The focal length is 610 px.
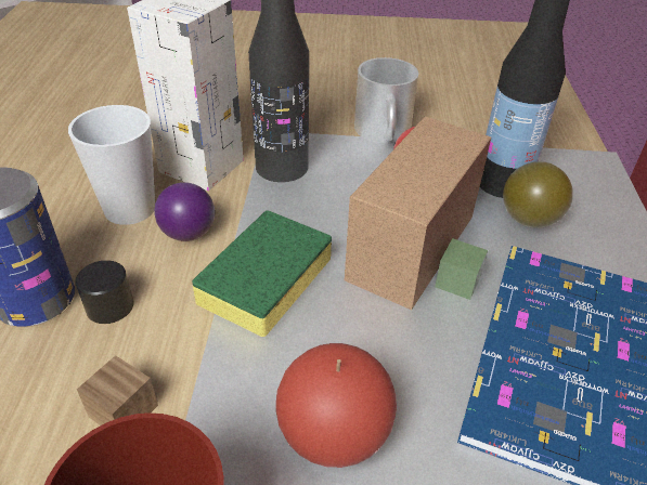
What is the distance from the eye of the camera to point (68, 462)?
1.034 feet

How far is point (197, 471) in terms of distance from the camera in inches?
13.59

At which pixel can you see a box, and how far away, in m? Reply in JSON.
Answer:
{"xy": [190, 83], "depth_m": 0.576}

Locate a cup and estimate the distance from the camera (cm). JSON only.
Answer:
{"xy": [118, 162], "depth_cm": 55.6}

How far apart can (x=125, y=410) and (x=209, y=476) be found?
0.402ft

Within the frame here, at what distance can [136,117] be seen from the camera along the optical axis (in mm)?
593

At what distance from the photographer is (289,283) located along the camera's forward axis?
516mm

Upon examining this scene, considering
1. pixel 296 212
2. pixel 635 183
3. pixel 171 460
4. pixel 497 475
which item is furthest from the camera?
pixel 635 183

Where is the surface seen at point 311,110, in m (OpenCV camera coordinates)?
(-0.015, -0.171, 0.790)

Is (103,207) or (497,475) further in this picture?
(103,207)

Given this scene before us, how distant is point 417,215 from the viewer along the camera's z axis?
1.567ft

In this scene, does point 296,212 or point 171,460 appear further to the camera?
point 296,212

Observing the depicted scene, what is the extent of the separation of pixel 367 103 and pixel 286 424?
426mm

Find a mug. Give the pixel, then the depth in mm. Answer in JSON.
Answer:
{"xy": [385, 99], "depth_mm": 695}

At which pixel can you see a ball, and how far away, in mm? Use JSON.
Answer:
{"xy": [184, 211], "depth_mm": 560}

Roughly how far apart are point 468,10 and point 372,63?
2.126 m

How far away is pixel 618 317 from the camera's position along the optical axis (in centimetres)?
51.9

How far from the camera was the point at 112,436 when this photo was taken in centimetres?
33.2

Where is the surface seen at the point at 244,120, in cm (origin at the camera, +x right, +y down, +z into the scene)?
(-10.0, -15.4, 76.8)

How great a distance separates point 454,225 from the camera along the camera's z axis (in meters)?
0.567

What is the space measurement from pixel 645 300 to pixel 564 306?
0.076 meters
